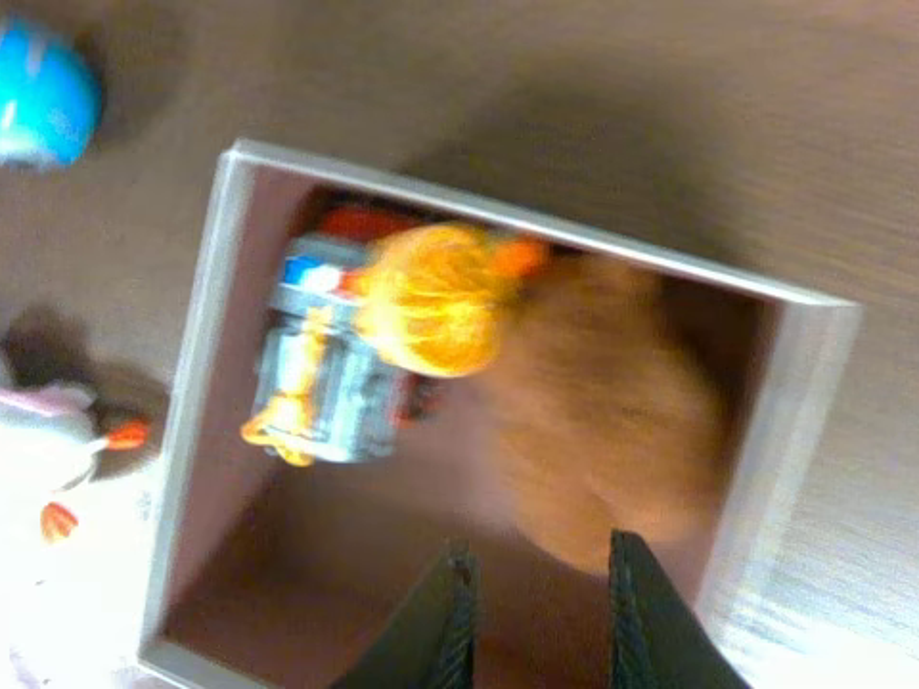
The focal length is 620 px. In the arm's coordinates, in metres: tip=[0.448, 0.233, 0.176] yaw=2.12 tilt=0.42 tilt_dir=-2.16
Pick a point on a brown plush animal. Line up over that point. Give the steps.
Brown plush animal: at (609, 410)
Spot straight below the gripper: (586, 437)
Offset right in the image ≈ 0.007 m
Offset up in the image ≈ 0.009 m
Image right, in the arm's axes = (cos(yaw), sin(yaw)) = (cos(2.12), sin(2.12)) = (-0.522, 0.853)
Image up, in the arm's axes = (-sin(yaw), cos(yaw)) = (-0.853, -0.522)
Move = offset right × image right + offset up × image up = 0.007 × (-0.522, 0.853) + 0.009 × (-0.853, -0.522) = (-0.011, 0.001) m
Goal = tip + move = (0.448, 0.233) + (-0.011, 0.001) = (0.437, 0.234) m
Distance to move = √((-0.011)² + 0.001²) = 0.011 m
Already lined up (within 0.02 m)? 0.011 < 0.02, so yes
